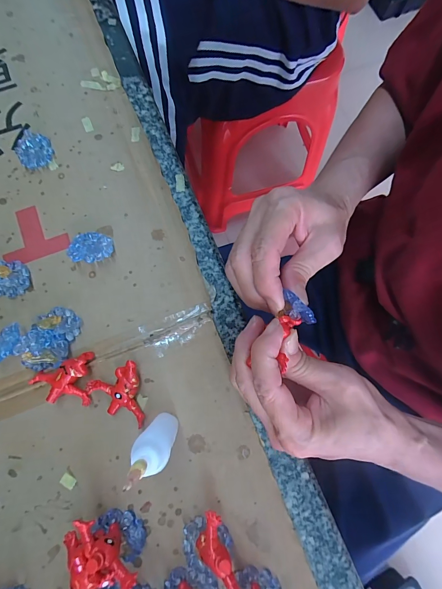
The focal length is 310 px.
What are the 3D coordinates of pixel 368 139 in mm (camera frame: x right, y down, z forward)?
(143, -150, 297)

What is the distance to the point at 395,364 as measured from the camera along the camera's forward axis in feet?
1.08

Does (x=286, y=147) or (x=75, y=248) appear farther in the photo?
(x=286, y=147)

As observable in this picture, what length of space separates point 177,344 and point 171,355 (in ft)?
0.03

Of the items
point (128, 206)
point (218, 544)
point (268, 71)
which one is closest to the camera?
point (218, 544)

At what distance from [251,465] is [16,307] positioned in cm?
22.8

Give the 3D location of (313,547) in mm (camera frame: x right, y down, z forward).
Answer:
(69, 188, 227)

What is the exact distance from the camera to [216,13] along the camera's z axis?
418 mm

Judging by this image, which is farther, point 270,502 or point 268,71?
point 268,71

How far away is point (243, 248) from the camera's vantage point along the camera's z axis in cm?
19.9

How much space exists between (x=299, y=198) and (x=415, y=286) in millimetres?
128

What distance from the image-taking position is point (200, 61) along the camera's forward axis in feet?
1.52

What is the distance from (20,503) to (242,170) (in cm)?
116.7

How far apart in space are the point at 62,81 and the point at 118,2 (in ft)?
0.46

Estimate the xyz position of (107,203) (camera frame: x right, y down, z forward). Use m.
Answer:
(-0.102, -0.082, 0.275)

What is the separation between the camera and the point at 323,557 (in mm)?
226

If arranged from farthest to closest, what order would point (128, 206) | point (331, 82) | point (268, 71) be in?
point (331, 82), point (268, 71), point (128, 206)

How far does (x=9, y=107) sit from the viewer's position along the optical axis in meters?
0.29

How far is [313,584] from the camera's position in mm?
219

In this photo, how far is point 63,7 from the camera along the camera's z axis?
31.8cm

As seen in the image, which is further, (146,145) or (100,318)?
(146,145)

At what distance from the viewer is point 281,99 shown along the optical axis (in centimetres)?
58.0

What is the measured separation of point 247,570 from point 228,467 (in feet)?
0.22
